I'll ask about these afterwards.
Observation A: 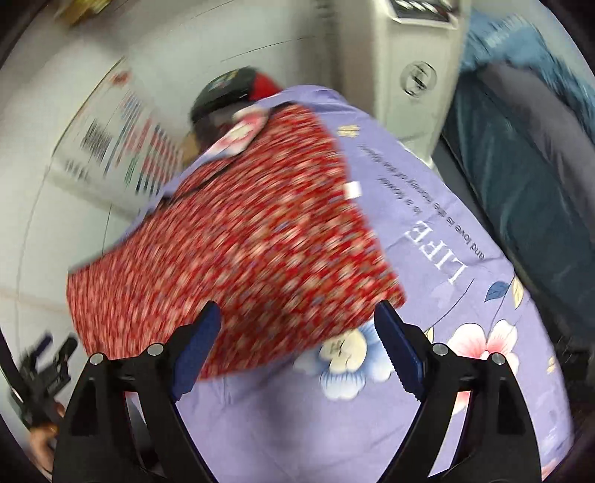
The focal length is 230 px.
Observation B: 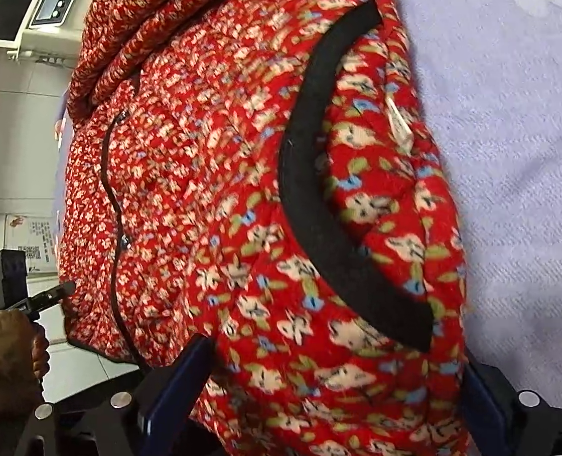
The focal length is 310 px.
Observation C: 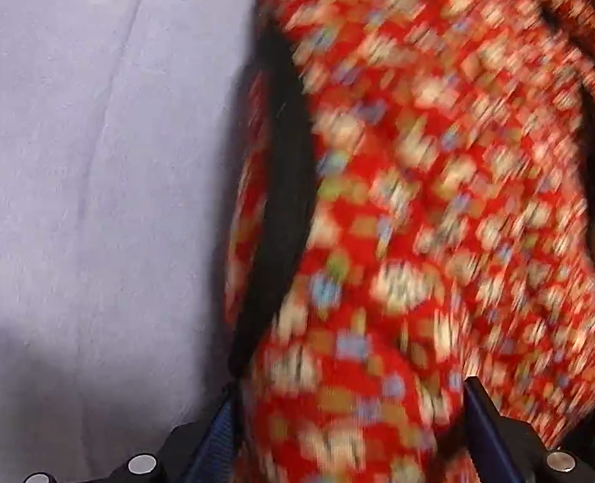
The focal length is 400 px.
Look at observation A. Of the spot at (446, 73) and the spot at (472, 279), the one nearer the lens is the spot at (472, 279).
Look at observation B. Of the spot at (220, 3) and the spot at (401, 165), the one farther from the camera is the spot at (220, 3).
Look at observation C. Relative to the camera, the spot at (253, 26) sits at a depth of 169 mm.
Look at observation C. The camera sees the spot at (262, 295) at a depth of 104 mm.
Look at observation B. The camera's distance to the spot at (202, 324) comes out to 116 mm.
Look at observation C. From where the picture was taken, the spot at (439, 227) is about 122 mm away.
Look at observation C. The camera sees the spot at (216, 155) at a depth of 156 mm.
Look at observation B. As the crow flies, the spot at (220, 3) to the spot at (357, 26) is 156 mm.
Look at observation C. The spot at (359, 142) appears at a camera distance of 112 mm.
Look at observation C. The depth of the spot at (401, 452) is 93 mm.
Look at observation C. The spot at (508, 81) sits 149 mm from the camera.
